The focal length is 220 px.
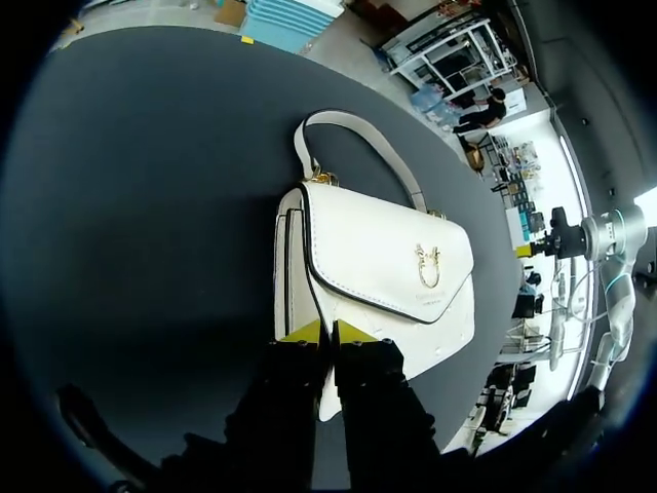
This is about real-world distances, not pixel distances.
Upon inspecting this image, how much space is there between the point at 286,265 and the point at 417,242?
10.8cm

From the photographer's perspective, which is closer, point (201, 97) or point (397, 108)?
point (201, 97)

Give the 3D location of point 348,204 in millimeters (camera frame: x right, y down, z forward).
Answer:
(13, -25, 136)

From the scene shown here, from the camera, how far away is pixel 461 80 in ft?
8.008

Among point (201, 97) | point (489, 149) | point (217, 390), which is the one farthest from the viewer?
point (489, 149)

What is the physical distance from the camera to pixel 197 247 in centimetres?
11.0

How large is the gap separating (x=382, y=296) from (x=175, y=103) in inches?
8.08

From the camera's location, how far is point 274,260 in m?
0.134

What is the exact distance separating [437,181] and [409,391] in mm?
355

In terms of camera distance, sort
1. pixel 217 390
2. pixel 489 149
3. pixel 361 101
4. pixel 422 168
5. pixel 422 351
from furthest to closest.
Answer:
pixel 489 149 → pixel 422 168 → pixel 361 101 → pixel 422 351 → pixel 217 390

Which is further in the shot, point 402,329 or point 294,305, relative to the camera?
point 402,329

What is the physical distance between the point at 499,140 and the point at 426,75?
105.84 inches

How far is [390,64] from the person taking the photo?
2.369 meters

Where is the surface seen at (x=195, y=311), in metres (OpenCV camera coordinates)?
(-0.076, 0.039, 0.103)

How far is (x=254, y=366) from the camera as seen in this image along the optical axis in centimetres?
11.6

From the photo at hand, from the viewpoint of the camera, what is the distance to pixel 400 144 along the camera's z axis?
10.85 inches

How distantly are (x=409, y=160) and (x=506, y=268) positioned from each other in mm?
897

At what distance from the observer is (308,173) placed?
16.1cm

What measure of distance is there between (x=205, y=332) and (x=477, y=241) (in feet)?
1.807

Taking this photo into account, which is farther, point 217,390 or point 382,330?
point 382,330

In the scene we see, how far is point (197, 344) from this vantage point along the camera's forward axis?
9.9 centimetres

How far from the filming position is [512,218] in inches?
45.28

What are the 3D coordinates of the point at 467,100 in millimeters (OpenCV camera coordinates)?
(2609, -2698, 2771)
